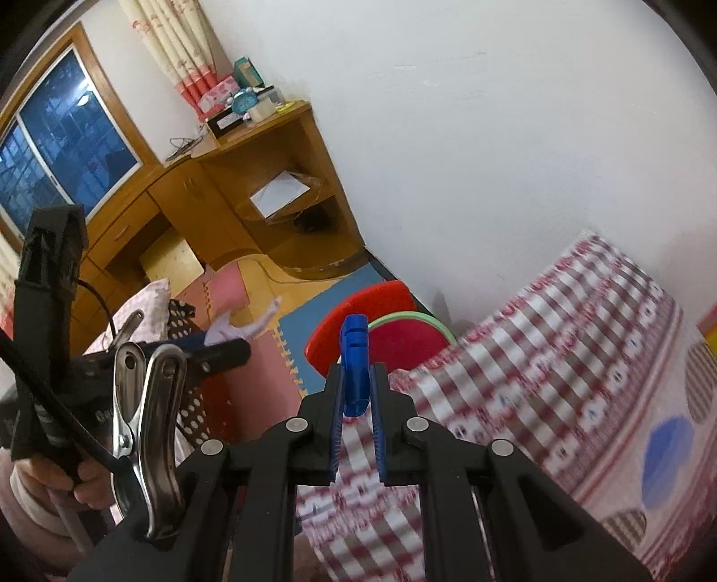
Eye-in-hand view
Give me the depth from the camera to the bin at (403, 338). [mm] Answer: I'd estimate 596 millimetres.
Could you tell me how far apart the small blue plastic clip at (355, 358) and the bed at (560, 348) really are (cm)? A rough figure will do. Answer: The distance is about 16 centimetres.
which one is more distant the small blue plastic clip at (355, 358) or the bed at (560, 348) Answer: The more distant is the bed.
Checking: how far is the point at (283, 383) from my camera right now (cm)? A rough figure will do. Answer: I'd estimate 109 centimetres.
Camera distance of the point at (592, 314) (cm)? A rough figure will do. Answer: 17 centimetres from the camera.
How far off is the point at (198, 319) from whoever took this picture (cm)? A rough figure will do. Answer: Maybe 150 centimetres.
